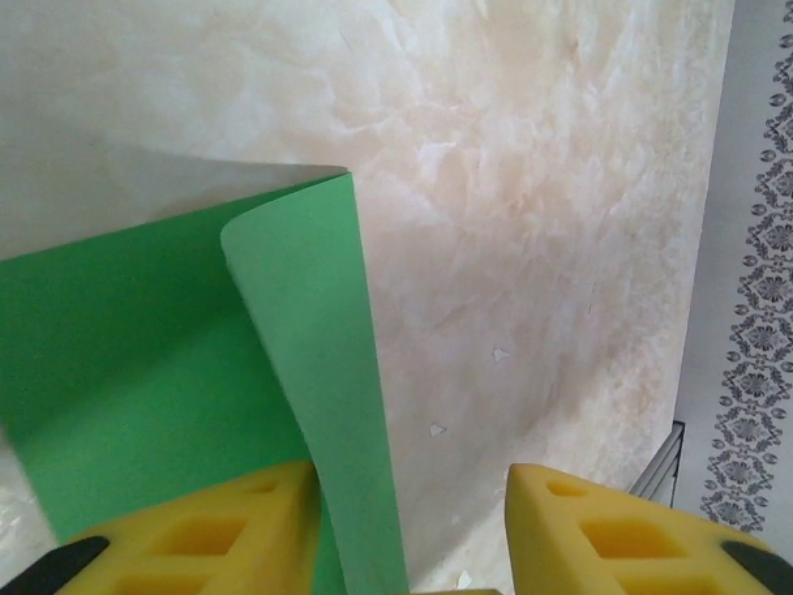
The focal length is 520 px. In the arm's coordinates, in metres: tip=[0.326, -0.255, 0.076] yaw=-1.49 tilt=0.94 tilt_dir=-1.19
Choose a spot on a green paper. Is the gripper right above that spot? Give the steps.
Green paper: pixel (144, 394)
Spot straight below the gripper: (222, 403)
Gap right in the picture ≈ -0.019 m
Gap up in the picture ≈ 0.009 m
Picture right, in the arm's axes = (cos(yaw), sin(yaw)) = (cos(-1.49), sin(-1.49)) = (0.081, -0.997)
Picture up, in the arm's axes = (-sin(yaw), cos(yaw)) = (0.997, 0.081)
Move = gap right × picture right + gap up × picture up = -0.019 × (0.081, -0.997) + 0.009 × (0.997, 0.081) = (0.007, 0.020) m
Target = tip + move = (0.326, -0.255) + (0.007, 0.020) = (0.333, -0.235) m
Length of the move = √(0.007² + 0.020²) = 0.021 m
Lined up (within 0.02 m)? 0.021 ≥ 0.02, so no
